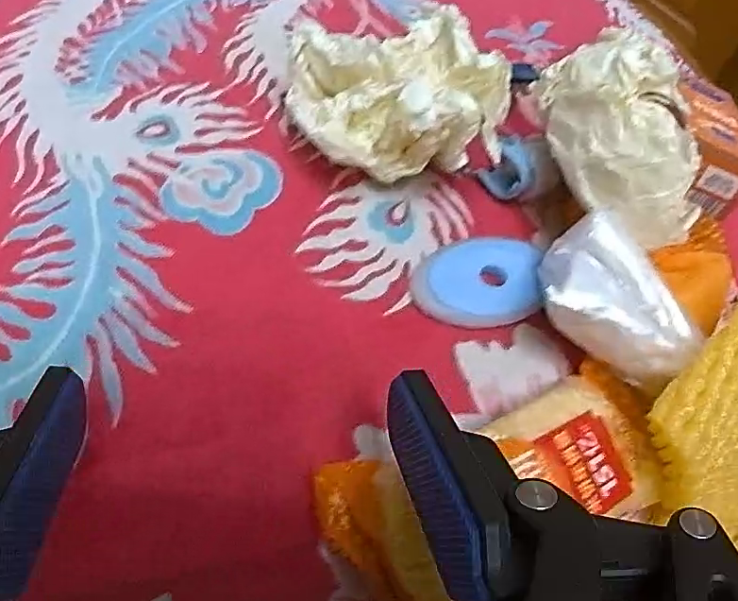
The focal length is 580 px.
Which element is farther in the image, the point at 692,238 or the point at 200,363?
the point at 692,238

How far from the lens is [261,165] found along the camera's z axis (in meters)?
0.181

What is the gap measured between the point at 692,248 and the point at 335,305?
0.130 meters

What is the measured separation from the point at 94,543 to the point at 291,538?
0.045m

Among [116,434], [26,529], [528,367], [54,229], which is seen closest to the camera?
[26,529]

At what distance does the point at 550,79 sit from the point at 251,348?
0.122 m

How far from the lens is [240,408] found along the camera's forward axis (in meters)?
0.141

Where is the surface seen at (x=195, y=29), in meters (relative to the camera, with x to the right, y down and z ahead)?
(-0.067, -0.108, 0.208)

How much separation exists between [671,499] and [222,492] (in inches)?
4.42

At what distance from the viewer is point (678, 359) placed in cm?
14.7

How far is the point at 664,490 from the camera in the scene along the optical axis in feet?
0.437

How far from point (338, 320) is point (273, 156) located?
0.062 meters

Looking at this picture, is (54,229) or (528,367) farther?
(528,367)

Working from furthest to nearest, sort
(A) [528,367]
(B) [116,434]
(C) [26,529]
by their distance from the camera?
(A) [528,367] → (B) [116,434] → (C) [26,529]

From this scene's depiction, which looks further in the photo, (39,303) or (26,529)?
(39,303)

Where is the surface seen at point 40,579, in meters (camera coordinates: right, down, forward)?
(-0.069, 0.066, 0.105)

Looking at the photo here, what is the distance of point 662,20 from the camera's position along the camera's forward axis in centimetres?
130.5

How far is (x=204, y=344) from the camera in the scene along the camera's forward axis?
0.146 m

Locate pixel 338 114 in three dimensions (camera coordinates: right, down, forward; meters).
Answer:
(-0.008, -0.056, 0.170)

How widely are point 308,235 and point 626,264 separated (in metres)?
0.094

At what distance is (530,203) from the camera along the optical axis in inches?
8.09

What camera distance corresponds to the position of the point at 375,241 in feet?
0.585

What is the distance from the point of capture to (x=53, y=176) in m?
0.157
